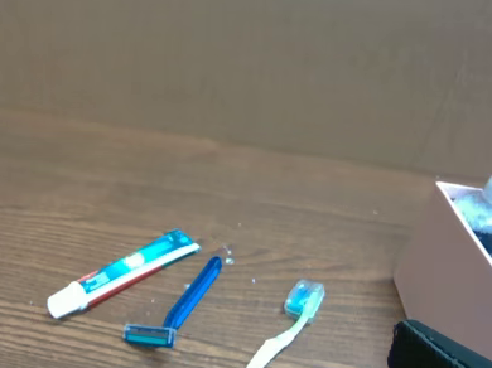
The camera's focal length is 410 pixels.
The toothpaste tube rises 21mm from the tabletop.
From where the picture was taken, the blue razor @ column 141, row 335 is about 284mm away.
